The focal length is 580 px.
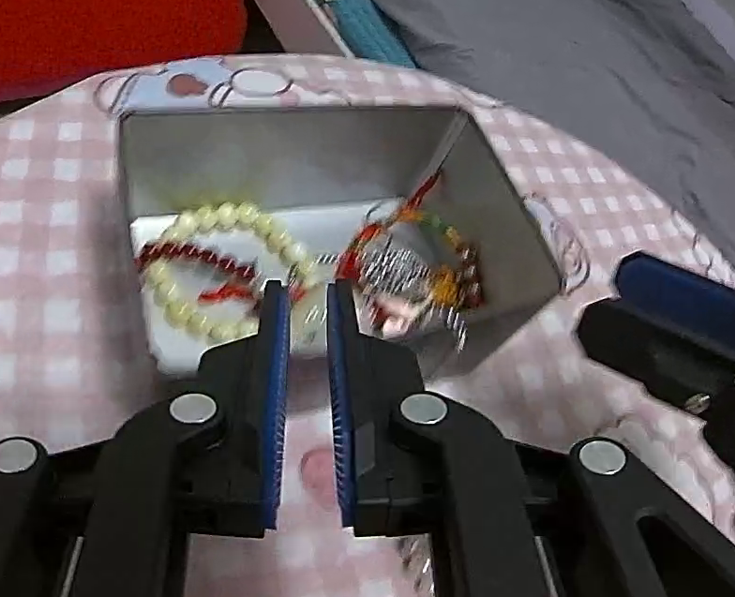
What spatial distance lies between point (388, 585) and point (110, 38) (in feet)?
3.49

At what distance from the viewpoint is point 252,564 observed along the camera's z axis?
0.590 feet

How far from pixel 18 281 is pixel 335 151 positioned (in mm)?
137

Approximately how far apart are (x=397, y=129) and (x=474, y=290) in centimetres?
7.4

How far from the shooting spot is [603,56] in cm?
88.0

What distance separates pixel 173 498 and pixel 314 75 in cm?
27.9

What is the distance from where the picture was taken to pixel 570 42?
874 mm

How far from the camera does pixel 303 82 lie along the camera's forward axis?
0.30 m

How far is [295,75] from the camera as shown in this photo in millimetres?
299

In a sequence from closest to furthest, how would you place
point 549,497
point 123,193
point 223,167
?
1. point 549,497
2. point 123,193
3. point 223,167

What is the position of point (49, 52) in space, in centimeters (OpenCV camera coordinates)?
(-59.2, -43.1, 88.7)

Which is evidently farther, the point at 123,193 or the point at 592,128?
the point at 592,128

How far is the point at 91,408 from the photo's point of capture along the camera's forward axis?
18.5 centimetres

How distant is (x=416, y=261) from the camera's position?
10.21 inches

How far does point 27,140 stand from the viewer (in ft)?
0.73

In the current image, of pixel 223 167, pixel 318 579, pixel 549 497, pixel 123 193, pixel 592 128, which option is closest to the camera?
pixel 549 497

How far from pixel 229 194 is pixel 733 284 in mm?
339

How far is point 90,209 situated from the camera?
22.1 centimetres

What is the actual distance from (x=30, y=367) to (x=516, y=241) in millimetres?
185

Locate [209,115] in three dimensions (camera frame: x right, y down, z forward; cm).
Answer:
(-5.4, -6.1, 18.5)

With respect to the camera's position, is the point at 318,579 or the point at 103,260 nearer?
the point at 318,579

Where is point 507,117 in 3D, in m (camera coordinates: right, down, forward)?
(0.092, -0.113, 0.355)

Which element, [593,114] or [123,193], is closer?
[123,193]
